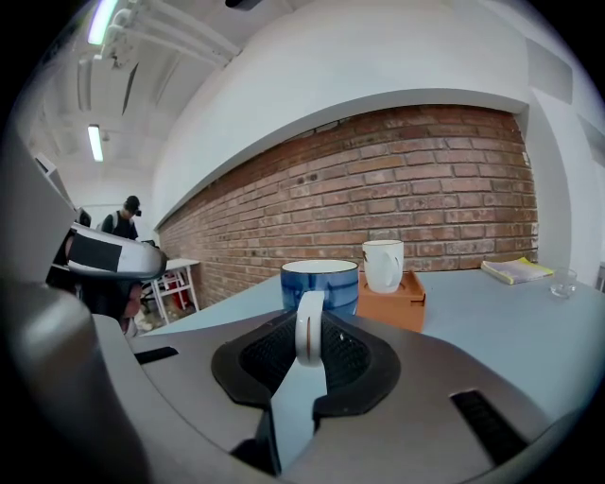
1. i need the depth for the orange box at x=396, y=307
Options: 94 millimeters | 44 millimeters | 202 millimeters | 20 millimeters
202 millimeters
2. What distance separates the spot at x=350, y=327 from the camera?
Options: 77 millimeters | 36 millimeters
77 millimeters
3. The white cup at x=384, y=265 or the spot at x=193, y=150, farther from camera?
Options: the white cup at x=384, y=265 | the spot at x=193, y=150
the spot at x=193, y=150
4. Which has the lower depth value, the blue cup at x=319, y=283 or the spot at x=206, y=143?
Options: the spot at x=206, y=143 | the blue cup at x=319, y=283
the blue cup at x=319, y=283
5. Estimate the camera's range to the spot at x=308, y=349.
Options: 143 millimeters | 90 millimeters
90 millimeters
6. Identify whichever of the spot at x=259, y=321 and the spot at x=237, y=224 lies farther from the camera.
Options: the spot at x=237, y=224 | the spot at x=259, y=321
the spot at x=237, y=224
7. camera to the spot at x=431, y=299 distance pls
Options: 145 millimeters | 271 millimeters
271 millimeters
